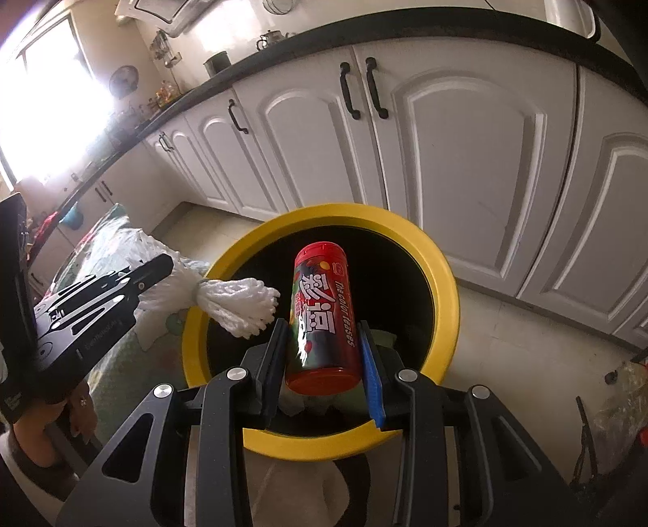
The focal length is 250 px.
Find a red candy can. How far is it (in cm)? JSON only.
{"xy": [322, 361], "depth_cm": 9.5}
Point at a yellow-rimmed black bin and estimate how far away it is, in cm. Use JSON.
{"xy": [403, 288], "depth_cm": 27.7}
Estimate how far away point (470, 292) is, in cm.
66.7
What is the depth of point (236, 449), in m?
0.048
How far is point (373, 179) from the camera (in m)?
0.562
